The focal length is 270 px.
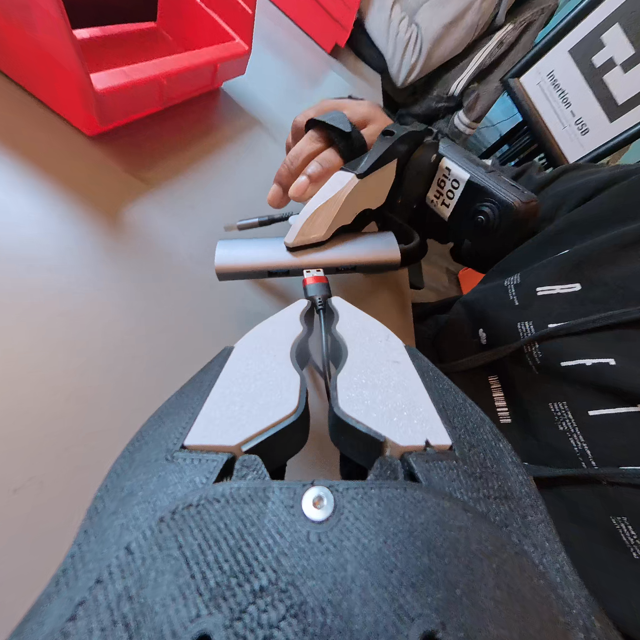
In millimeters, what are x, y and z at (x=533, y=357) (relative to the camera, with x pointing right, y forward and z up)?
(212, 267, -37)

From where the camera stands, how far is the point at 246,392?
0.252 ft

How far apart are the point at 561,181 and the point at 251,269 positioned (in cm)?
40.1

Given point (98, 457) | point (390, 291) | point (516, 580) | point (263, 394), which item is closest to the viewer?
point (516, 580)

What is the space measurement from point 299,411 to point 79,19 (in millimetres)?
399

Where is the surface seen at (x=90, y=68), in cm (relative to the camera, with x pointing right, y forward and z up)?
(-20.7, 24.2, 22.7)

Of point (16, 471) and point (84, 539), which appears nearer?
point (84, 539)

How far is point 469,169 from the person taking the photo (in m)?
0.199

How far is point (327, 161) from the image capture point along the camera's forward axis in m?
0.169

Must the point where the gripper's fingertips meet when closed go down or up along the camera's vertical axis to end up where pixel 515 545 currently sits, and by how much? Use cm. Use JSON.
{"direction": "down", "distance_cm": 4.9}

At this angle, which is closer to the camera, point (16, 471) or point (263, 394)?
point (263, 394)

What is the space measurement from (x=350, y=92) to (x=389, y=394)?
26.15 inches

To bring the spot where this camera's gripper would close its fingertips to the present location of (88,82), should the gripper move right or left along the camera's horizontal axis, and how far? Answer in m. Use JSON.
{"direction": "left", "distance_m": 0.149}

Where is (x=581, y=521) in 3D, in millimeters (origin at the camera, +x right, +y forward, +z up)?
(207, 213, -160)

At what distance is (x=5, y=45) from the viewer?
179 mm

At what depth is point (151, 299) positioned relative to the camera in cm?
20.1

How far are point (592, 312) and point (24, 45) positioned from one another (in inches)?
18.95

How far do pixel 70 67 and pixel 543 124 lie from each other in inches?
29.08

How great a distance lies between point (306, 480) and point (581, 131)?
0.757m

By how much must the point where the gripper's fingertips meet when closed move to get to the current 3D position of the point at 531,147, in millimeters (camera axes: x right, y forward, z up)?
(450, 427, 357)

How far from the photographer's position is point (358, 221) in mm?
194

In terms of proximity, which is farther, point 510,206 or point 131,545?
point 510,206

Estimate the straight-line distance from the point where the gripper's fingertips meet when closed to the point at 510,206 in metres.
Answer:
0.149

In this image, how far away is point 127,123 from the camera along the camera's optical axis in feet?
0.794

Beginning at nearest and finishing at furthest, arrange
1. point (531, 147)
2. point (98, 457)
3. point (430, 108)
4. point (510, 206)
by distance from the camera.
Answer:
point (98, 457)
point (510, 206)
point (531, 147)
point (430, 108)

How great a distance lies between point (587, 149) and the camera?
20.02 inches

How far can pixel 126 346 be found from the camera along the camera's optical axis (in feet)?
0.598
